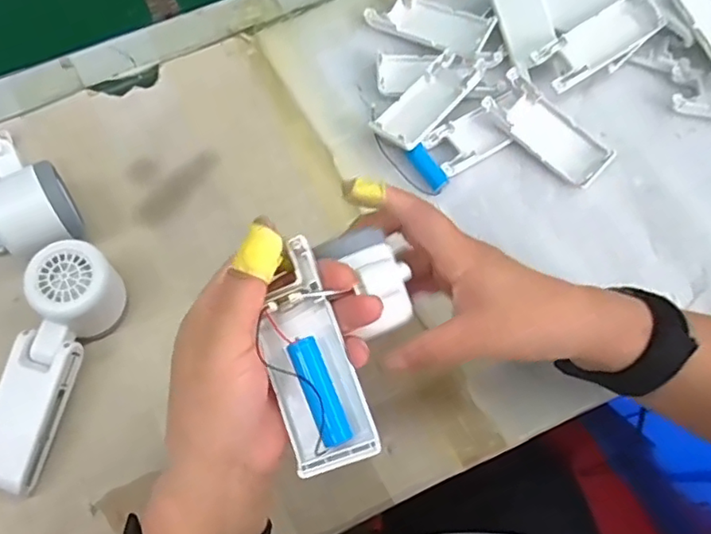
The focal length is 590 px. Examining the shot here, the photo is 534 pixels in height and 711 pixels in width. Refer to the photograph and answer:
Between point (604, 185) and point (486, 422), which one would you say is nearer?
point (486, 422)

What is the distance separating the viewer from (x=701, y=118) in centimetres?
53.1

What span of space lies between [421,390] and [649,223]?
227 mm

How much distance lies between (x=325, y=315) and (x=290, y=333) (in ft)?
0.064

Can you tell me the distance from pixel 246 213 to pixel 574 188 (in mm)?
257

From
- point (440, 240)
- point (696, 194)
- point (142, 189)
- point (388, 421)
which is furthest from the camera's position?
point (696, 194)

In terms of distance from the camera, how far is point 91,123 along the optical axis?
1.543 ft

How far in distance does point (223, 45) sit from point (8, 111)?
0.605 ft

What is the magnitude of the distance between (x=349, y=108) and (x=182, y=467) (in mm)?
345

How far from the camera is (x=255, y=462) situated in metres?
0.259

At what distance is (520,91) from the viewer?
0.501m

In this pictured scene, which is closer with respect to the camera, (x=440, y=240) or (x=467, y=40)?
(x=440, y=240)

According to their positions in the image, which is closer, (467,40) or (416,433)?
(416,433)

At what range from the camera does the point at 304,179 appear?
46.9 centimetres

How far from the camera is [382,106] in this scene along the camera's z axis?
503 mm

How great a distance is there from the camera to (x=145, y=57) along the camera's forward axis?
503 millimetres

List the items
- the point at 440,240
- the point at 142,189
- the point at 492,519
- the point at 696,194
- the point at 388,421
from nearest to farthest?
the point at 440,240
the point at 388,421
the point at 142,189
the point at 696,194
the point at 492,519

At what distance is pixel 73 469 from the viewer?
36.8cm

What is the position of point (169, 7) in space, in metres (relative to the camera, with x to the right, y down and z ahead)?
(-0.168, -0.228, 0.531)

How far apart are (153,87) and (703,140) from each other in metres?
0.456

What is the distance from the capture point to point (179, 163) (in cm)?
46.3

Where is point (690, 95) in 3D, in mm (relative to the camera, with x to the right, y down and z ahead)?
(273, -138, 536)

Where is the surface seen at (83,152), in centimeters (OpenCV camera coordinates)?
(-21.8, -9.1, 45.9)
